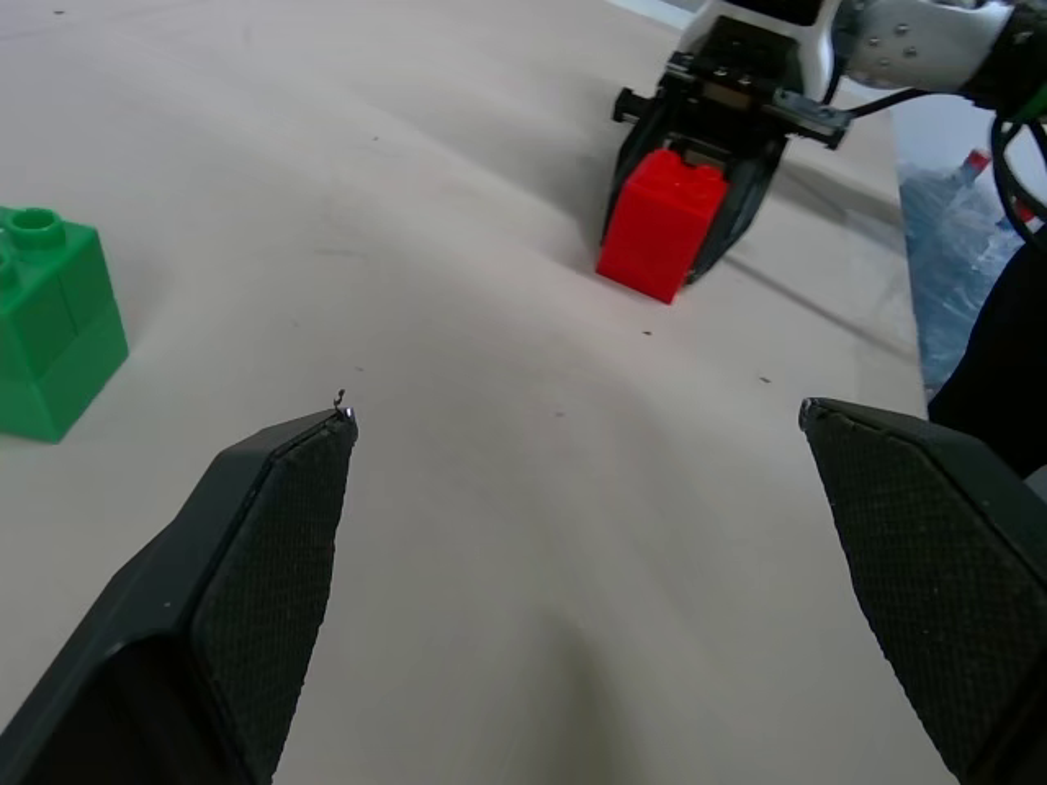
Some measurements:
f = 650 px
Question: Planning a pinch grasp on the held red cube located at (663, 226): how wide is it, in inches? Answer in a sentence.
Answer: The width across the held red cube located at (663, 226) works out to 1.3 in.

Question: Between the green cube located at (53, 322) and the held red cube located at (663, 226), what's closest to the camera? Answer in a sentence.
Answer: Comparing the green cube located at (53, 322) and the held red cube located at (663, 226), the smaller distance from the camera belongs to the green cube.

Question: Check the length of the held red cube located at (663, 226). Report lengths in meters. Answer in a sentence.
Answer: The object referred to as the held red cube located at (663, 226) is roughly 0.050 m long.

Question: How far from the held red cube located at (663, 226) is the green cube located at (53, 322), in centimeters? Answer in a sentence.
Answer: The straight-line distance between the green cube located at (53, 322) and the held red cube located at (663, 226) is 18.1 cm.

